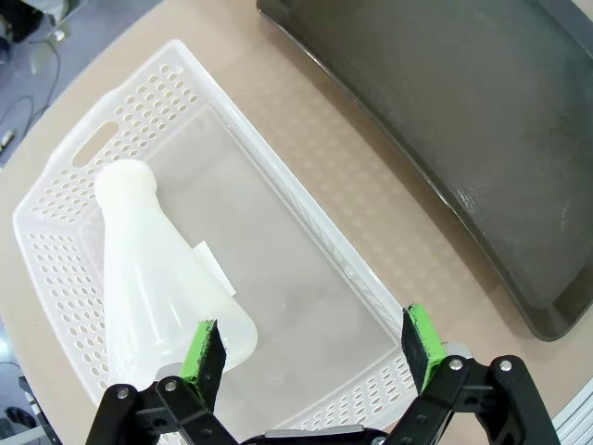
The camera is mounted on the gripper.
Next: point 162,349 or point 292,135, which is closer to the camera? point 162,349
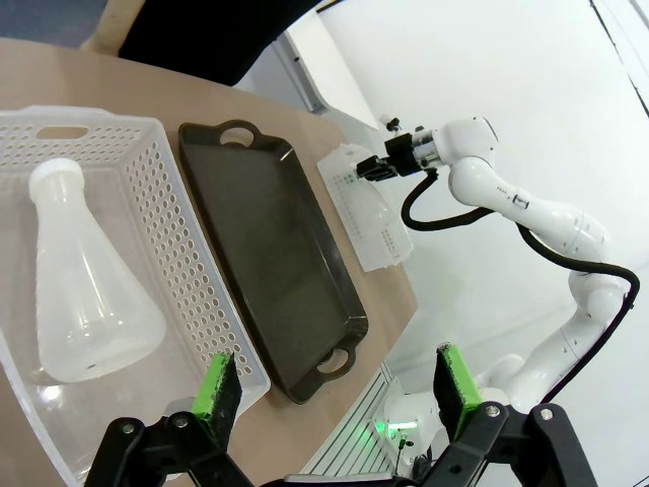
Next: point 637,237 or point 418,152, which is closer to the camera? point 418,152
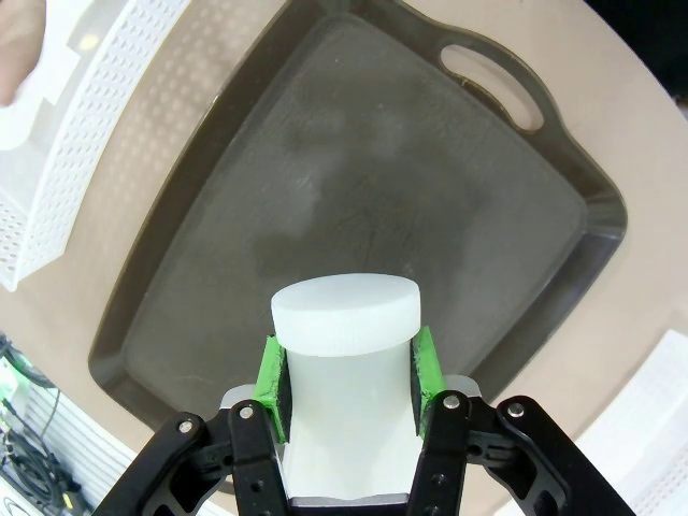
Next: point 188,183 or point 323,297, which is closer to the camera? point 323,297
